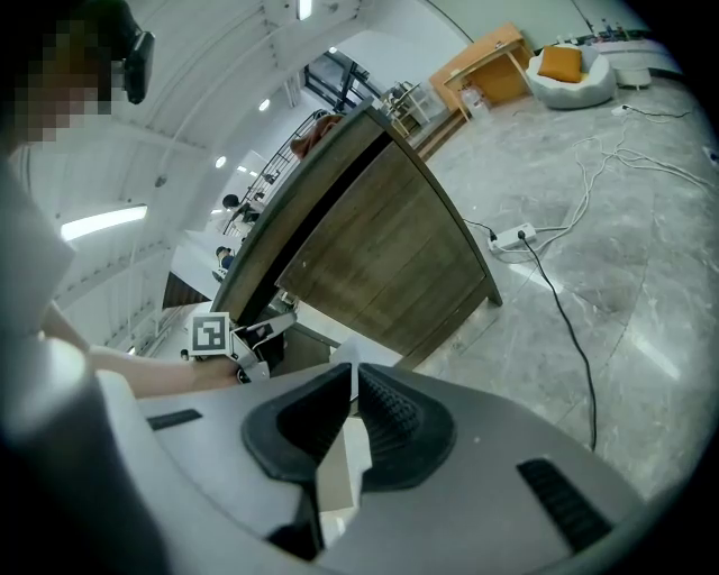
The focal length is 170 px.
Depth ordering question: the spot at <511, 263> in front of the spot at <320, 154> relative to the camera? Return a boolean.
false
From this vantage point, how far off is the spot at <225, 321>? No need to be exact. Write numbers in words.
eight inches
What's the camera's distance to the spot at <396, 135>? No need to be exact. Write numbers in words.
ten inches
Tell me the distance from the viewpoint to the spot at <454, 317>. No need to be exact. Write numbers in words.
nineteen inches
